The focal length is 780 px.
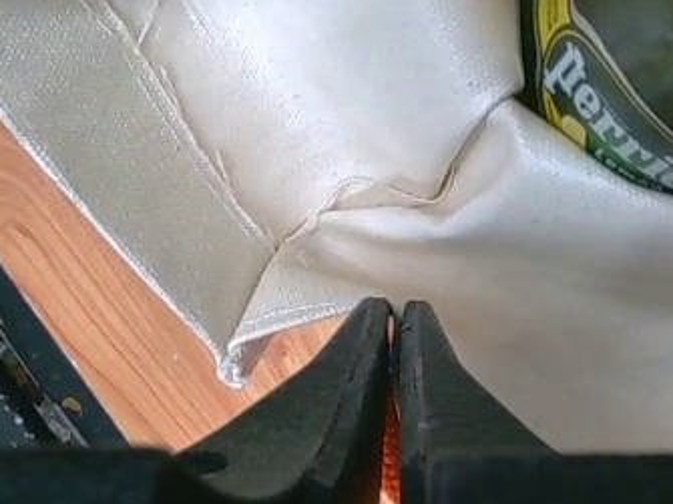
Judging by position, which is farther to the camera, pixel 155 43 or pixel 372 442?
pixel 155 43

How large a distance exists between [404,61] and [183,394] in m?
0.19

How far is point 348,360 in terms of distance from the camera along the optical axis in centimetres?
11.2

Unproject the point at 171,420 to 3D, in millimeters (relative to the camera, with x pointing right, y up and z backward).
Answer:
(-59, -61, -295)

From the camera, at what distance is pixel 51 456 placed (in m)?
0.04

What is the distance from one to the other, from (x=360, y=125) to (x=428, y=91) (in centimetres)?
2.0

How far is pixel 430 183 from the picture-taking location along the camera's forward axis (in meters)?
0.15

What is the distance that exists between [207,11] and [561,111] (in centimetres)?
7.6

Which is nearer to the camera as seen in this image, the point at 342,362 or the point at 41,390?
the point at 342,362

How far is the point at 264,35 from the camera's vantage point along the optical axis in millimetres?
156

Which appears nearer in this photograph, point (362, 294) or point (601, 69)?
point (601, 69)

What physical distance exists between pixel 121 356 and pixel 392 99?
188mm

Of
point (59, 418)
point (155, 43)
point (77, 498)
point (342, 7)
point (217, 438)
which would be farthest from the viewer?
point (59, 418)

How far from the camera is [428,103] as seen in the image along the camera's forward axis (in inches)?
5.45

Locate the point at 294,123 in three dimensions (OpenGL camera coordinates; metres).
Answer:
(-0.008, 0.027, -0.163)

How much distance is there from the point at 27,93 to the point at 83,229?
142 millimetres

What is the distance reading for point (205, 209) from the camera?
0.17m

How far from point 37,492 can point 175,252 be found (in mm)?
133

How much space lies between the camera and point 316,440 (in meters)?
0.08

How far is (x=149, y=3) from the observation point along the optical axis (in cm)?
16.0

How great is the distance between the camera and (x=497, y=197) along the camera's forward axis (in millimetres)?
130

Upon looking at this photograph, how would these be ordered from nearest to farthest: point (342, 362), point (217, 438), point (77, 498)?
point (77, 498) → point (217, 438) → point (342, 362)

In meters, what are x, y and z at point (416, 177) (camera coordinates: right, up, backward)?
(0.016, 0.014, -0.150)
